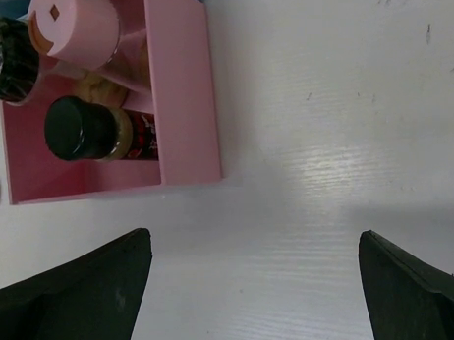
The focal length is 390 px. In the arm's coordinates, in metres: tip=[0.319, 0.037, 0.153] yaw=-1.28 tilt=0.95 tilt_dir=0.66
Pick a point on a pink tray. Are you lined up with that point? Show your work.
Pink tray: pixel (151, 4)
Spot straight below the gripper: (348, 214)
Gap right in the image: about -0.113 m
Gap up in the image: about 0.139 m
Image right, in the arm's axes = (cos(yaw), sin(yaw)) = (cos(-1.28), sin(-1.28)) = (0.287, -0.958)
Image up, in the arm's axes = (-sin(yaw), cos(yaw)) = (0.958, 0.287)
Move = gap right * image right + gap up * image up = -0.113 * (0.287, -0.958) + 0.139 * (0.958, 0.287) = (0.101, 0.148) m
Goal = tip + move = (0.319, 0.037) + (0.101, 0.148) = (0.420, 0.185) m
Length of the move = sqrt(0.101^2 + 0.148^2) = 0.179 m
Lined up (within 0.02 m)? 0.179 >= 0.02, so no
